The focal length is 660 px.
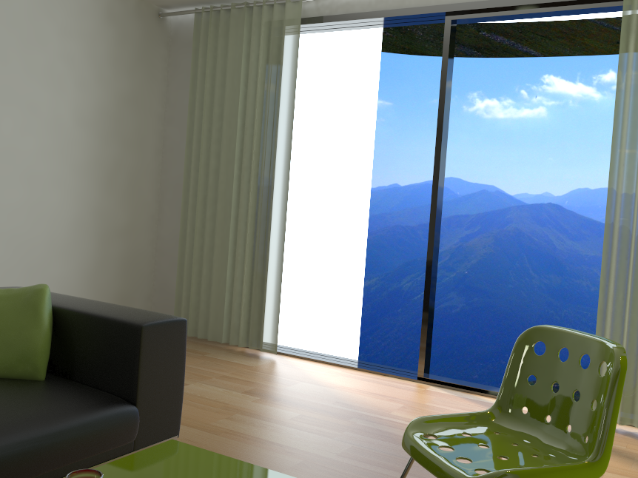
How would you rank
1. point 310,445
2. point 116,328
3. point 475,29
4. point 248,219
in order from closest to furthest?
point 116,328 → point 310,445 → point 248,219 → point 475,29

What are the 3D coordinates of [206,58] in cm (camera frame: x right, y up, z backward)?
(-88, 141, -513)

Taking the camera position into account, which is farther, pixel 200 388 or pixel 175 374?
pixel 200 388

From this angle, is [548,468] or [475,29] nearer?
[548,468]

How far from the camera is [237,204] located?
4.98m

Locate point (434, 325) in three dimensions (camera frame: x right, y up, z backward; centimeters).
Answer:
(185, -139, -1046)

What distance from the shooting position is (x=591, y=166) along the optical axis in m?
9.55

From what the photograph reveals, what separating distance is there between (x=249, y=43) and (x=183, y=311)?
83.7 inches

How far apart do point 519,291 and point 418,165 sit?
8.26 feet

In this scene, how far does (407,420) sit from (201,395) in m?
1.15

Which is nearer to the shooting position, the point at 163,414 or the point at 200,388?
the point at 163,414

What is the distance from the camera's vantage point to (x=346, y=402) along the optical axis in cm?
374

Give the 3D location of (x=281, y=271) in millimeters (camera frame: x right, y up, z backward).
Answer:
(-267, -230, -4714)

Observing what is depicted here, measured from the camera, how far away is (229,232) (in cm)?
494

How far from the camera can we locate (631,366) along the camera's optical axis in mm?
3563

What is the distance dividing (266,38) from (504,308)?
6.72 meters

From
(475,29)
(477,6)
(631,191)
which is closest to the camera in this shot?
(631,191)

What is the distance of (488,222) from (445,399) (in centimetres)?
664

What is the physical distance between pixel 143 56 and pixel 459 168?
245 inches

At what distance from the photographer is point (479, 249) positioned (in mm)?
10249

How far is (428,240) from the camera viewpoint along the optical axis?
433 cm

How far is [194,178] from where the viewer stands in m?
5.16

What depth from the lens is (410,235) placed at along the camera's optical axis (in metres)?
10.5
